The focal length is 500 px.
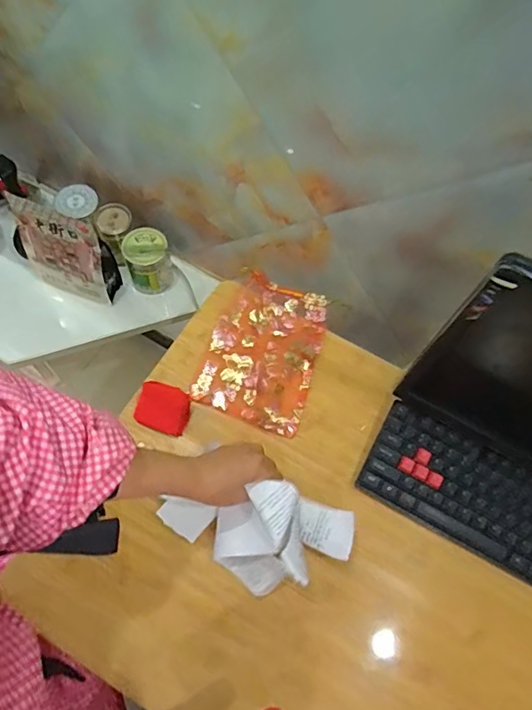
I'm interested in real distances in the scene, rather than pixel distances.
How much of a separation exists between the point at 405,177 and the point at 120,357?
3.468 ft

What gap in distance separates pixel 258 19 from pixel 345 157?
7.11 inches

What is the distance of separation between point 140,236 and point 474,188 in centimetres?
60.8

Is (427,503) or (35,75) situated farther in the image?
(35,75)

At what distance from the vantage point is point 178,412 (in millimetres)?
652

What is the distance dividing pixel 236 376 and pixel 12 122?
2.424 feet

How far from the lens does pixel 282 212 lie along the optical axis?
0.769m

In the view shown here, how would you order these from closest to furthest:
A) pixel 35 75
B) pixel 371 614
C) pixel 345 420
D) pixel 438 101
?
pixel 438 101 < pixel 371 614 < pixel 345 420 < pixel 35 75

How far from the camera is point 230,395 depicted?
67.0 cm

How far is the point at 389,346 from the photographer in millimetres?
829

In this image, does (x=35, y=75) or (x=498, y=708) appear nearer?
(x=498, y=708)

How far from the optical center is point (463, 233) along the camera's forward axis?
621 millimetres

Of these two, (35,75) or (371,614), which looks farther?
(35,75)

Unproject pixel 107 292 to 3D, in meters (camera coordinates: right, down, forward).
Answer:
(-0.304, -0.119, 0.959)

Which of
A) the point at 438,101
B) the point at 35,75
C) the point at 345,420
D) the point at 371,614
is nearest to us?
the point at 438,101

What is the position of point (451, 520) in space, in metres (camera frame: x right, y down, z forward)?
(0.224, 0.200, 0.607)

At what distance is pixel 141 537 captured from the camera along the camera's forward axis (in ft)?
1.886

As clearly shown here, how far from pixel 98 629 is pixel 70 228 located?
2.007 feet

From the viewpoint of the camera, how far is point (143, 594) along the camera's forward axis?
1.849 feet

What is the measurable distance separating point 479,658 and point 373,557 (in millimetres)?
153

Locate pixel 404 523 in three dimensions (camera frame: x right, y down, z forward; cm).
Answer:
(17.1, 20.7, 61.7)

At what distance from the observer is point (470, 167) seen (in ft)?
1.806

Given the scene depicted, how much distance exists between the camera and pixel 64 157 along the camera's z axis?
3.425ft
